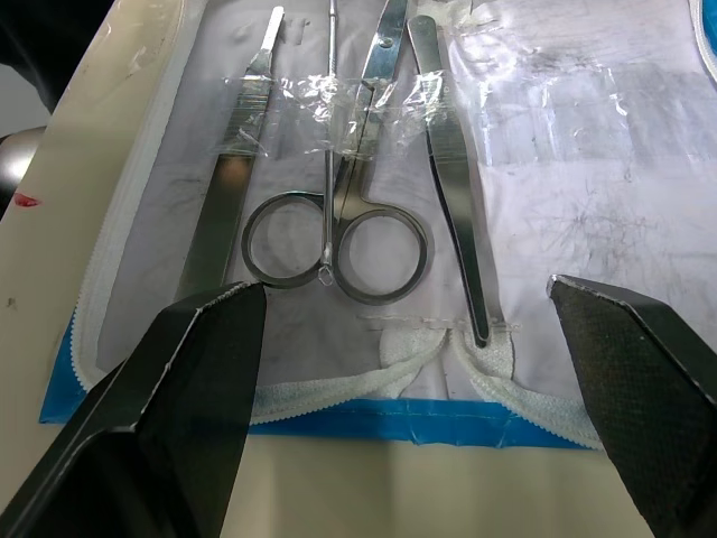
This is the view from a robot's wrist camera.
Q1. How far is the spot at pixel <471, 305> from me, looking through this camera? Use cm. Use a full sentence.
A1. From the viewpoint of this photo, the spot at pixel <471, 305> is 9.9 cm away.

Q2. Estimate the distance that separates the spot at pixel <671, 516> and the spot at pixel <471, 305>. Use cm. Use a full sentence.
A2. The actual distance between the spot at pixel <671, 516> and the spot at pixel <471, 305> is close to 5.0 cm.

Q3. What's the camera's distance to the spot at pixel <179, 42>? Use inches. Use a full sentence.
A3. The spot at pixel <179, 42> has a depth from the camera of 6.0 in.

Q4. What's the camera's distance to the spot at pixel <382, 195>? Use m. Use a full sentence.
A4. From the viewpoint of this photo, the spot at pixel <382, 195> is 0.122 m away.

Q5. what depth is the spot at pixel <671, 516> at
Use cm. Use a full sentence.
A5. The estimated depth of the spot at pixel <671, 516> from the camera is 6.4 cm.

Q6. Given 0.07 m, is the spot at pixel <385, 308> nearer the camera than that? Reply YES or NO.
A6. NO

